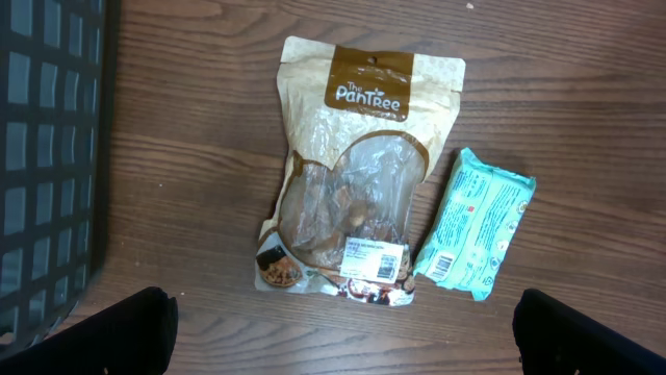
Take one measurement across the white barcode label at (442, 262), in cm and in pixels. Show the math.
Actual size ≈ 2.7 cm
Opposite edges: (433, 279), (448, 253)
Size in the image = √((448 - 433)² + (279 - 253)²) = 30 px
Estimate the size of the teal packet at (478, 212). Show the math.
Actual size ≈ 11.8 cm
Opposite edges: (446, 288), (498, 167)
Size in the image = √((498 - 446)² + (288 - 167)²) = 132 px
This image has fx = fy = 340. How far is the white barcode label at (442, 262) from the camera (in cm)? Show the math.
Distance = focal length · actual size / size in the image = 340 · 2.7 / 30 = 30.6 cm
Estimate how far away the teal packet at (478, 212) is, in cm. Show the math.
Distance = focal length · actual size / size in the image = 340 · 11.8 / 132 = 30.4 cm
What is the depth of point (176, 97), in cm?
30.2
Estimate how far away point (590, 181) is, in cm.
32.6
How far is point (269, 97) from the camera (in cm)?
30.5
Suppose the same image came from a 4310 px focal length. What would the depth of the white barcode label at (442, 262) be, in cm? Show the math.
Distance = focal length · actual size / size in the image = 4310 · 2.7 / 30 = 387.9 cm
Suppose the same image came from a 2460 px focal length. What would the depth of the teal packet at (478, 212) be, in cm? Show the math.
Distance = focal length · actual size / size in the image = 2460 · 11.8 / 132 = 219.9 cm
